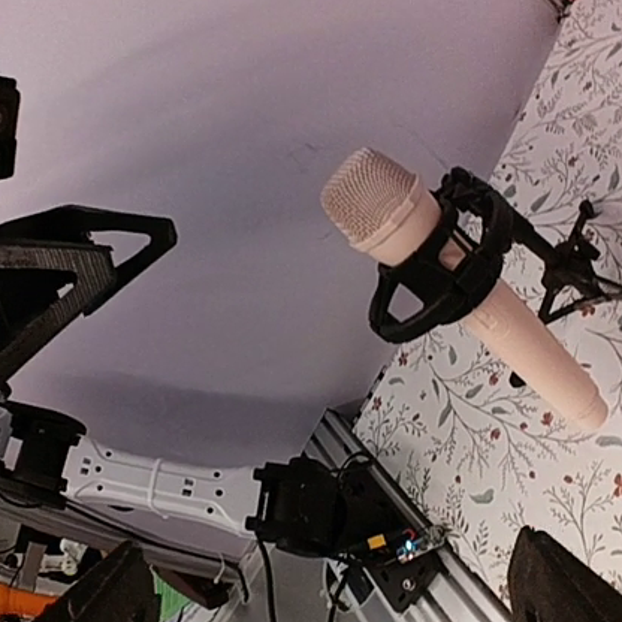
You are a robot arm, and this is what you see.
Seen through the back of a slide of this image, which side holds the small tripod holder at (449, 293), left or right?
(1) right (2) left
2
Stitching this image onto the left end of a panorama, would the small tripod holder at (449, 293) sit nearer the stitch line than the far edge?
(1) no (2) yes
2
